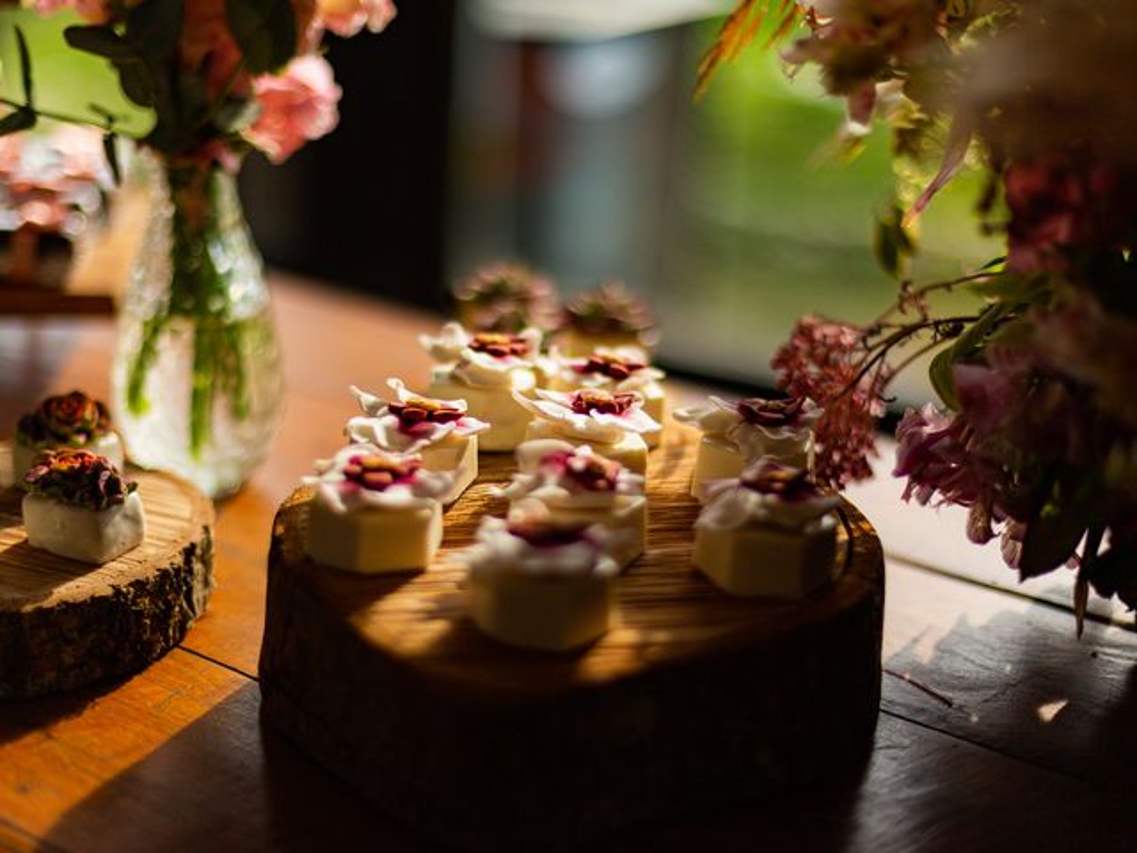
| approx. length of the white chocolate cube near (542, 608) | 4 centimeters |
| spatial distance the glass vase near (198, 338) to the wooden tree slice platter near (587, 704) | 28 centimeters |
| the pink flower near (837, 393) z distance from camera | 68 centimeters |
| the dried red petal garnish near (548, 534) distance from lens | 58 centimeters |
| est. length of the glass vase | 12 centimeters |
